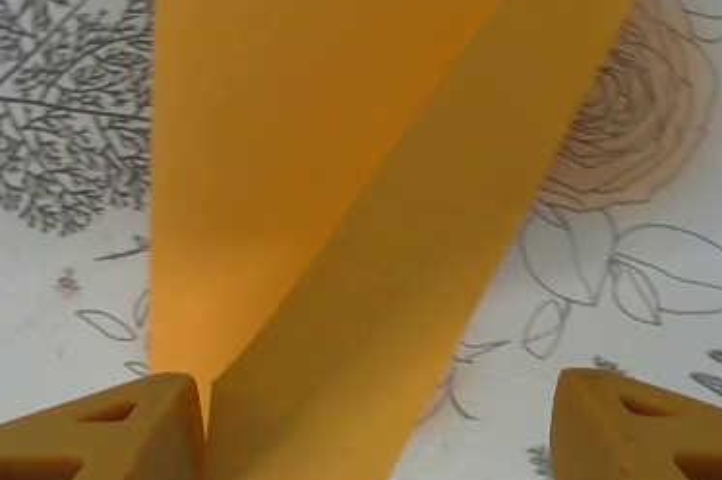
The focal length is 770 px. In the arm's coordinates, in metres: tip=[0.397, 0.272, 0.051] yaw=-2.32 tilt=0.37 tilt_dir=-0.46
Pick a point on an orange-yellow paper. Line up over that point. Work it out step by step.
Orange-yellow paper: at (386, 22)
Spot straight below the gripper: (385, 382)
Offset right in the picture ≈ -0.001 m
Offset up in the picture ≈ 0.048 m
Picture right, in the arm's axes = (cos(yaw), sin(yaw)) = (cos(-2.32), sin(-2.32)) = (-0.681, -0.732)
Picture up, in the arm's axes = (-sin(yaw), cos(yaw)) = (0.732, -0.681)
Move = offset right * picture right + offset up * picture up = -0.001 * (-0.681, -0.732) + 0.048 * (0.732, -0.681) = (0.036, -0.032) m
Target = tip + move = (0.397, 0.272) + (0.036, -0.032) = (0.433, 0.240) m
Distance to move = sqrt(0.036^2 + (-0.032)^2) = 0.048 m
Already lined up (within 0.02 m)? 0.048 >= 0.02, so no
